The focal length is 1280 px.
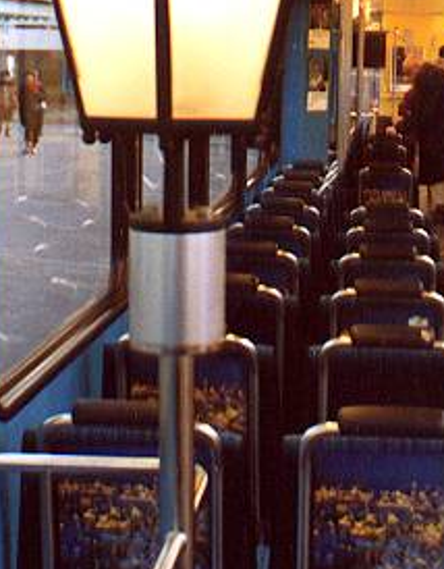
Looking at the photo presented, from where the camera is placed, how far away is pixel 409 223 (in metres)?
6.12

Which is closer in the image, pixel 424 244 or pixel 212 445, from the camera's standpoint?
pixel 212 445

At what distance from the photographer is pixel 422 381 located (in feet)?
11.1

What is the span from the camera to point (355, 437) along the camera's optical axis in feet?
8.94

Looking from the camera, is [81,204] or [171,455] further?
[81,204]

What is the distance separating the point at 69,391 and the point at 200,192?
1.26 meters

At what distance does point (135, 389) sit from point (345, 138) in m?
4.07

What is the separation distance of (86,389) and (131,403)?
43.4 inches

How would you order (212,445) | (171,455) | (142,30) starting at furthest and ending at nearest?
(212,445), (171,455), (142,30)

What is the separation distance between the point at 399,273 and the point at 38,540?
2538mm

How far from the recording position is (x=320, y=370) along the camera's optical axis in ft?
11.2

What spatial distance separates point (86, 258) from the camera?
1036 centimetres

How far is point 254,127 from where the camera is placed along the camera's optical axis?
1210 mm

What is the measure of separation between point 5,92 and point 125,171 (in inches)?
40.5

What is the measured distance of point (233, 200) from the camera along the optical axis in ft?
24.2

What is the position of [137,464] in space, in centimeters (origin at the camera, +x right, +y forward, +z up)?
(-14, 213, -29)

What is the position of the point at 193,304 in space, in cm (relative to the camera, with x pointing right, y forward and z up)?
(-3, 123, -2)

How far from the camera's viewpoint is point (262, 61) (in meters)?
1.18

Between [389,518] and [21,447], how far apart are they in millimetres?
862

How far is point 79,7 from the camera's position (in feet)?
3.84

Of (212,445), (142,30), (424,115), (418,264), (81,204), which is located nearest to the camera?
(142,30)

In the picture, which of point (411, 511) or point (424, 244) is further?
point (424, 244)

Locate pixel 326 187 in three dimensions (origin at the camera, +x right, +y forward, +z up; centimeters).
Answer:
(61, 738, 56)
